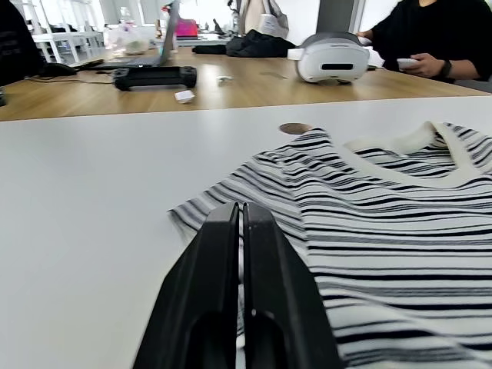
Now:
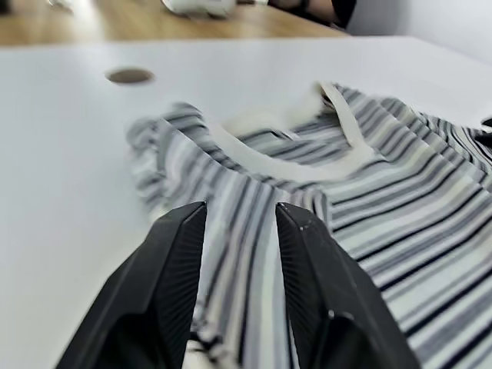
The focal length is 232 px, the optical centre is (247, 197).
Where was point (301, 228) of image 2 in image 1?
on the gripper
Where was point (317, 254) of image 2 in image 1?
on the gripper
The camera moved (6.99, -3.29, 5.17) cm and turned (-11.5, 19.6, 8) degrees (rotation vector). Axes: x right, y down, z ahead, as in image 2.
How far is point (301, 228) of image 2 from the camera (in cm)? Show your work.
In image 1: it moves with the camera, so can't triangulate
Depth by eye ≈ 7.1 cm
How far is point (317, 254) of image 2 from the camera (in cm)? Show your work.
In image 1: it moves with the camera, so can't triangulate
Depth by eye ≈ 6.3 cm
